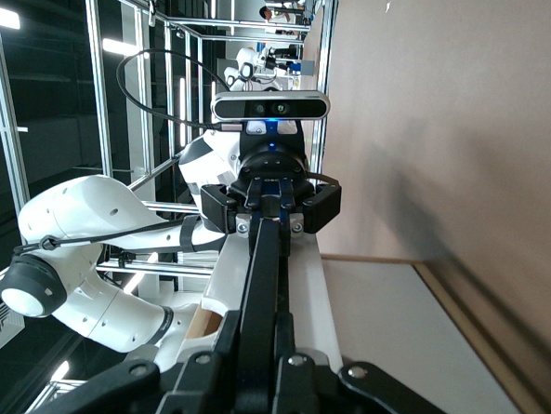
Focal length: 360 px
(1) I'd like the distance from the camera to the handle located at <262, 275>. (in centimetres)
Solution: Roughly 17.4 cm from the viewpoint.
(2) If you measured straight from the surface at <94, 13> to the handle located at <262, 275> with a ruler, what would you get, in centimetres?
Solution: I'd say 222.8 cm.
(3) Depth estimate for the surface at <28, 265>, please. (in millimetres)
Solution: About 493 mm from the camera.
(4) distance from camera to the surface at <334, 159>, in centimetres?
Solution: That's 104.0 cm.
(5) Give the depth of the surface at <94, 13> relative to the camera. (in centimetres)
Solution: Roughly 189.2 cm.
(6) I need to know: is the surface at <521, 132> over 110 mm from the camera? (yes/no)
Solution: yes
